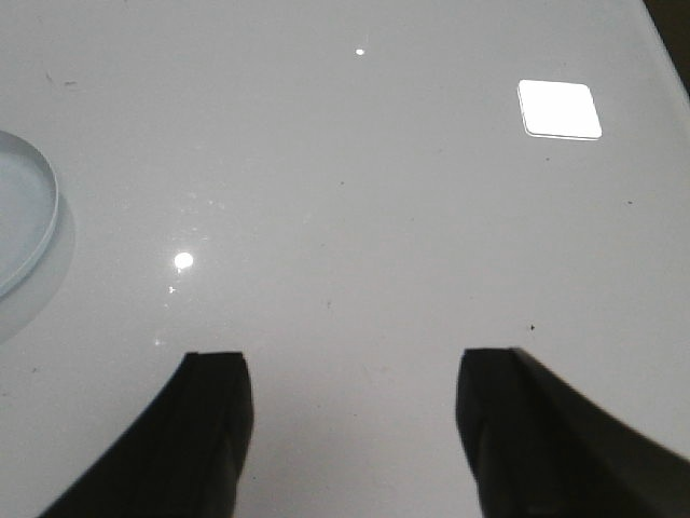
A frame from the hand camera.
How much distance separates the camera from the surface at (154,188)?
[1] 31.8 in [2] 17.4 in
2
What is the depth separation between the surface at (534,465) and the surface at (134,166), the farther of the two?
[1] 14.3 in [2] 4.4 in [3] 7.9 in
1
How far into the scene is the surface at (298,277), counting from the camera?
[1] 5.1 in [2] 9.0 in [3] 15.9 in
3
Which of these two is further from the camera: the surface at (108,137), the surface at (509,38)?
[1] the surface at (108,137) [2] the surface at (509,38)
2
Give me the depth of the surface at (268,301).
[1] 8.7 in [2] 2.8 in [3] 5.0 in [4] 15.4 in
4
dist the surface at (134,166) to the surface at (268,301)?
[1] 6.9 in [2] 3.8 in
1
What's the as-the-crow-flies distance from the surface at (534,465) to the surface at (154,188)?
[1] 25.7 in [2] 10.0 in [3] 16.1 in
3
